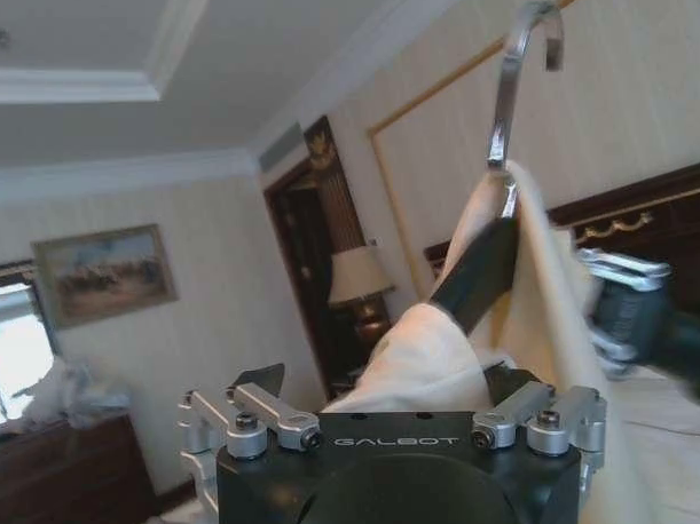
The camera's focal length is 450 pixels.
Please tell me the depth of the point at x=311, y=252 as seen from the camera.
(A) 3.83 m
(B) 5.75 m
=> A
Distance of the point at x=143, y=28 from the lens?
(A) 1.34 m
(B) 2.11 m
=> B
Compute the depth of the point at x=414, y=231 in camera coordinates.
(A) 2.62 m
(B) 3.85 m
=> A
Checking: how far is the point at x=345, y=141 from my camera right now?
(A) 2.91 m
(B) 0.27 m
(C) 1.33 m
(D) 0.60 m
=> A
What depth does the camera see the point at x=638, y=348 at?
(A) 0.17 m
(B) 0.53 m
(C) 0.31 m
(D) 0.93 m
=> C
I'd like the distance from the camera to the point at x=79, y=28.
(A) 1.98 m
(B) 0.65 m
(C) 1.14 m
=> A
